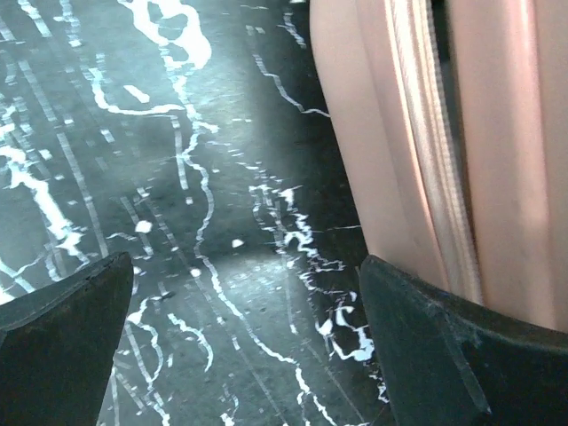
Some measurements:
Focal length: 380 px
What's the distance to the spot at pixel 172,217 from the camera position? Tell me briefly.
Maybe 0.191 metres.
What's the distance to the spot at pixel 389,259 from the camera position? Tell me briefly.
Maybe 0.140 metres.
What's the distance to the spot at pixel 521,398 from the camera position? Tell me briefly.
Maybe 0.065 metres.
